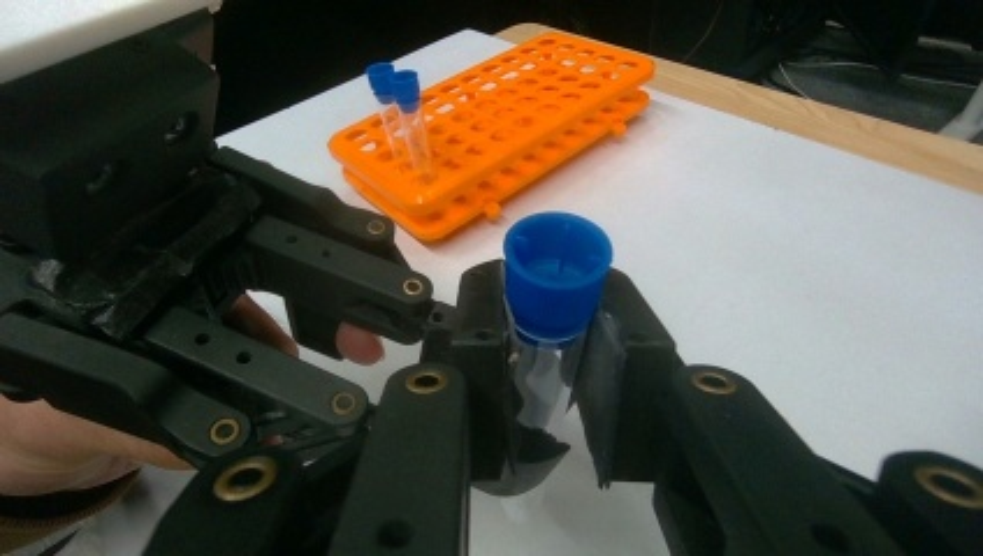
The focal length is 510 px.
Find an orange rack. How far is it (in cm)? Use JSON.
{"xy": [529, 107], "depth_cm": 37.1}
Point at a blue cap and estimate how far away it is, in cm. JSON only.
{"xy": [557, 246], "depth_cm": 8.4}
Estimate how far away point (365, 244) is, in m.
0.143
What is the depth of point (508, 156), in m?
0.334
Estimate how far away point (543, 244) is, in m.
0.084
